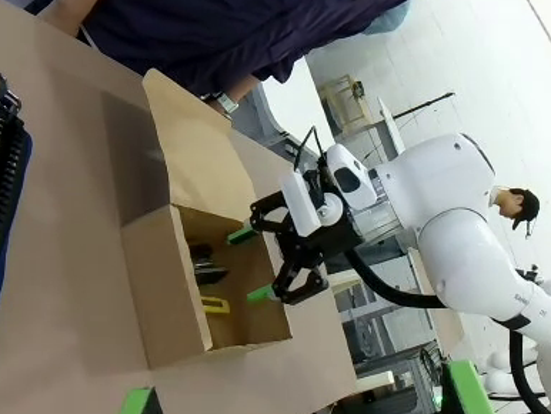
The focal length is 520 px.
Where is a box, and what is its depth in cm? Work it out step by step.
Position in the image: (204, 183)
Opposite edges: (151, 74), (220, 351)
Size in the image = √((220 - 151)² + (351 - 74)²) = 285 px
Real size ≈ 40.6 cm
Depth = focal length × real size / size in the image = 520 × 40.6 / 285 = 74.1 cm
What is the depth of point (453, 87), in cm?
408.1
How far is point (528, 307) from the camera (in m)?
0.581
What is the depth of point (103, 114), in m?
0.674
